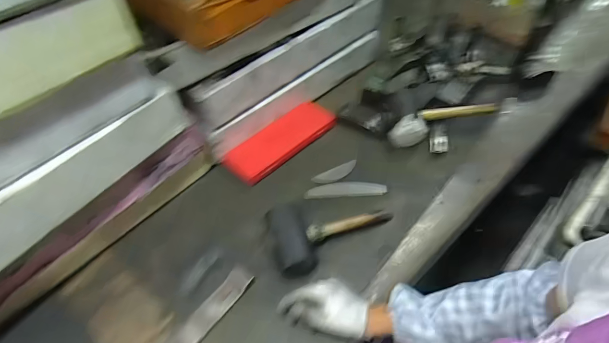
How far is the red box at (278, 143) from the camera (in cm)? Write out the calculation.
Edge pixels: (233, 174), (325, 108)
Real size ≈ 25.4 cm
Size in the image = √((325 - 233)² + (174 - 108)²) = 113 px
Focal length ≈ 350 px
Distance from the camera = focal length · real size / size in the image = 350 · 25.4 / 113 = 78.7 cm
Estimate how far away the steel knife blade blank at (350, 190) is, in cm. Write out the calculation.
Edge pixels: (306, 191), (387, 187)
Real size ≈ 16.5 cm
Size in the image = √((387 - 306)² + (191 - 187)²) = 81 px
Distance from the camera = focal length · real size / size in the image = 350 · 16.5 / 81 = 71.3 cm
